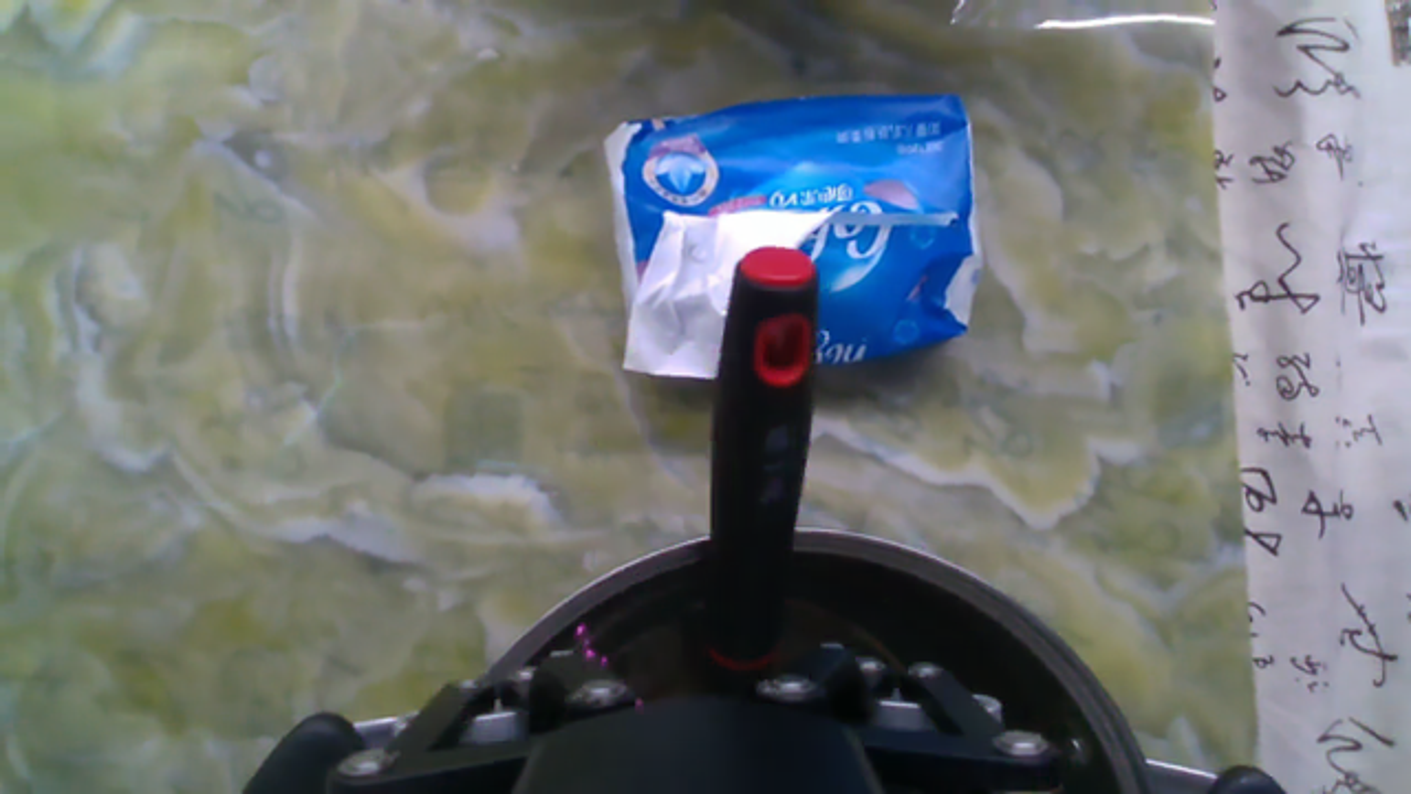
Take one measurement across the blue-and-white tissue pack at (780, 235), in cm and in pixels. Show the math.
Real size ≈ 14.0 cm
Endpoints: (618, 250), (972, 219)
Size in pixels = √((972 - 618)² + (250 - 219)²) = 355 px
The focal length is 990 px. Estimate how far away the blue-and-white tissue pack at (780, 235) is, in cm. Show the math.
Depth = focal length × real size / size in pixels = 990 × 14.0 / 355 = 39.0 cm
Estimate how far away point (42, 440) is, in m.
0.403
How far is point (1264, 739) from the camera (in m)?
0.442
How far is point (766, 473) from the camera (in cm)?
26.3
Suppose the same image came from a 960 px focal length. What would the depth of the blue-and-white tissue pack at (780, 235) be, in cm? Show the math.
Depth = focal length × real size / size in pixels = 960 × 14.0 / 355 = 37.9 cm
